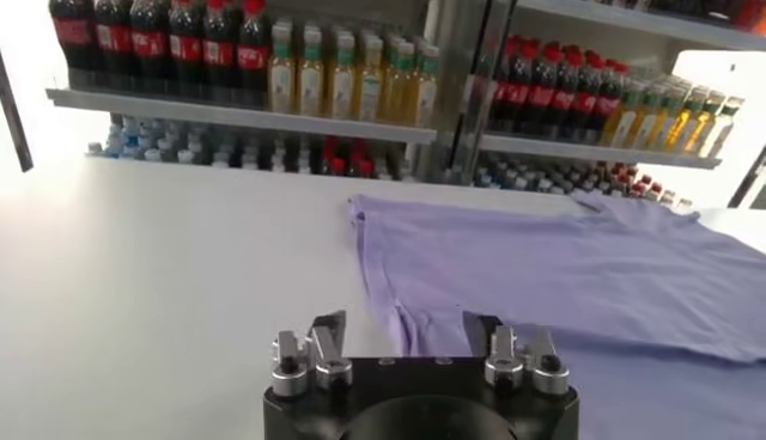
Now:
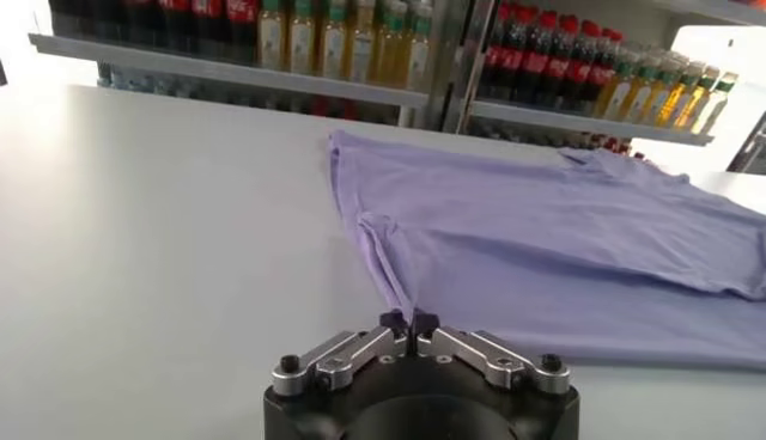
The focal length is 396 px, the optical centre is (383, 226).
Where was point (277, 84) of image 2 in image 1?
[285, 126]
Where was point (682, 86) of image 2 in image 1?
[688, 112]
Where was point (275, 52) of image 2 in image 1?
[285, 96]
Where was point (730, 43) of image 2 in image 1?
[732, 68]
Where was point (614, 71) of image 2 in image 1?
[620, 100]
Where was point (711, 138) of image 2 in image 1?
[719, 161]
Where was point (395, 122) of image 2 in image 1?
[402, 156]
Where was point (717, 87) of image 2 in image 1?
[722, 112]
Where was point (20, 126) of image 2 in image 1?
[49, 208]
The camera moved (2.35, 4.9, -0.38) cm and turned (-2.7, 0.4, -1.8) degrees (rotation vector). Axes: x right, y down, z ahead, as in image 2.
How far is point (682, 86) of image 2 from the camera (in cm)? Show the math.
In image 1: (688, 112)
Lens distortion: small
Corrected for the turn = (688, 112) rotated by (2.7, -0.4, 1.8) degrees = (692, 102)
Parallax in y = 102 − 86 = 16 px
Pixels from centre = 102 − 226 = -124 px
Depth = (focal length × move down − pixels from centre × move ahead) / parallax = (396 × 4.9 − (-124) × (-0.38)) / 16 = (1940.4 − 47.12) / 16 = 1893.28 / 16 = 118.3 cm
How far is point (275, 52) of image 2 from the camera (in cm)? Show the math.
In image 1: (285, 96)
Lens distortion: small
Corrected for the turn = (285, 96) rotated by (2.7, -0.4, 1.8) degrees = (285, 72)
Parallax in y = 72 − 52 = 20 px
Pixels from centre = 72 − 226 = -154 px
Depth = (focal length × move down − pixels from centre × move ahead) / parallax = (396 × 4.9 − (-154) × (-0.38)) / 20 = (1940.4 − 58.52) / 20 = 1881.88 / 20 = 94.1 cm
